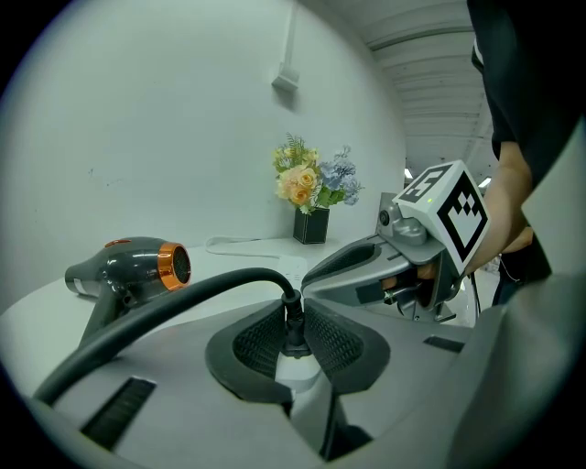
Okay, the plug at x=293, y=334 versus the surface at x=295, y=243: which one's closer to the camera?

the plug at x=293, y=334

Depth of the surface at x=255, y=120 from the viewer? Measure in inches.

14.2 inches

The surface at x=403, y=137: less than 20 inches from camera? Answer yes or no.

no

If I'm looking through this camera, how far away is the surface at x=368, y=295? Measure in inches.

4.1 inches

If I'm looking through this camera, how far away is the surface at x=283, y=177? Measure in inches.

13.4 inches

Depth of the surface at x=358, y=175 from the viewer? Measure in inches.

30.8 inches

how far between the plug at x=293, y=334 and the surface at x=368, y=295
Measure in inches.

2.9 inches

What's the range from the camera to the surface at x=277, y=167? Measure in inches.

14.6 inches

